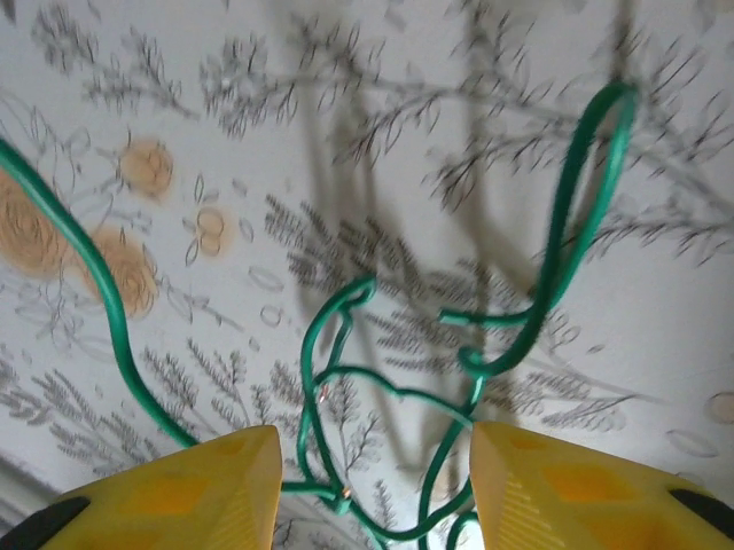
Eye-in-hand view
Which of the spot at pixel (193, 331) and the spot at pixel (712, 228) is at the front, depth-wise?
Answer: the spot at pixel (712, 228)
Verify: the spot at pixel (243, 213) has smaller depth from the camera than the spot at pixel (695, 34). Reply YES or NO.
Answer: NO
Is it the spot at pixel (59, 80) or the spot at pixel (478, 277) that's closer to the camera?
Answer: the spot at pixel (478, 277)
Give the depth of the spot at pixel (717, 212) relative to the camera. Round it.
Answer: 0.09 m
Find the real distance, not the image one, between the spot at pixel (478, 277) and the spot at pixel (717, 212). Round it.
Answer: 0.05 m
Distance of the spot at pixel (193, 331) relative to the spot at pixel (712, 228)? Round it.
Answer: 0.14 m
